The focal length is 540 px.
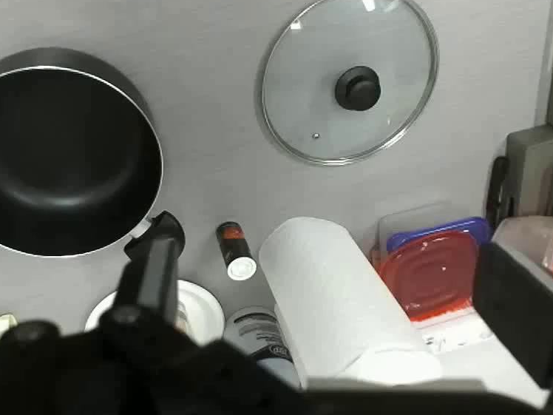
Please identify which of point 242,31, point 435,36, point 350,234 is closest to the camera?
point 242,31

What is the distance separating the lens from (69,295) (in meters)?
0.826

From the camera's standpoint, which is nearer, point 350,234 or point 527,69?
point 527,69

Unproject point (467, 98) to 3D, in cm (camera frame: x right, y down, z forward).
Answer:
(27.5, -15.8, 81.6)

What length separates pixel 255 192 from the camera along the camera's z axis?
80.8 cm

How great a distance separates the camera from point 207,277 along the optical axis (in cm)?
87.7

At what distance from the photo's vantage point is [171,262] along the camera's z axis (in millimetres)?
139

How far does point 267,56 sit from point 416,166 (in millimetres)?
308

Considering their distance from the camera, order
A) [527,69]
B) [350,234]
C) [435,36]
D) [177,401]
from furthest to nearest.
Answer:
[350,234]
[527,69]
[435,36]
[177,401]

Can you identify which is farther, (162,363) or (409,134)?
(409,134)

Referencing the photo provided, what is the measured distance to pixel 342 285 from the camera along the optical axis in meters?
0.728

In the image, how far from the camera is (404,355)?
0.637 metres

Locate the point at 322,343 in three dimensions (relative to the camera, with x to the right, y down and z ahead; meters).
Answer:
(0.055, 0.167, 0.679)

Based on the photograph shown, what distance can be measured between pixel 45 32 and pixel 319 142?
0.393m

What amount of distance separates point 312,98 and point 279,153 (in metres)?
0.091

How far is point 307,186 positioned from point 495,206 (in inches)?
12.88

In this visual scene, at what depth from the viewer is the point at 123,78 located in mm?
610

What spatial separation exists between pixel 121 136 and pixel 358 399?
2.065 feet

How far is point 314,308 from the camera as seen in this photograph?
28.29 inches

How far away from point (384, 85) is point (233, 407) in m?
0.726

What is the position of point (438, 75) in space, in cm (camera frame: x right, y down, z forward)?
(22.4, -18.4, 78.2)

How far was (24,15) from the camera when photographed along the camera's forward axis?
0.588m
